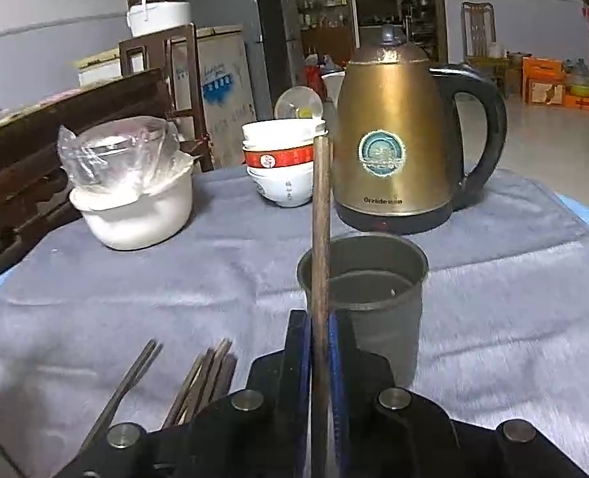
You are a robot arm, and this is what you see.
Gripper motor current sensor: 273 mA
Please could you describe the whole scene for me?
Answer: A black gripper holds a thin brown stick over a table covered with a blue-grey cloth. On the table are a grey cup, a gold kettle, stacked bowls, a white bowl with a clear plastic bag, and several more sticks. Wooden furniture and other household items can be seen in the room behind.
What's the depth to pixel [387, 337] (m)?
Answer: 0.230m
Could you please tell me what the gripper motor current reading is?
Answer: 273 mA
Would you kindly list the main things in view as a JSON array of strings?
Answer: ["gold kettle with black handle", "grey cup", "stack of bowls", "white bowl with clear plastic bag", "thin sticks", "black gripper", "blue-grey tablecloth", "wooden chair"]
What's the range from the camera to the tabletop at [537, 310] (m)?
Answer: 0.312m
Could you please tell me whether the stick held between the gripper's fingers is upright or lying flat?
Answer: It is upright.
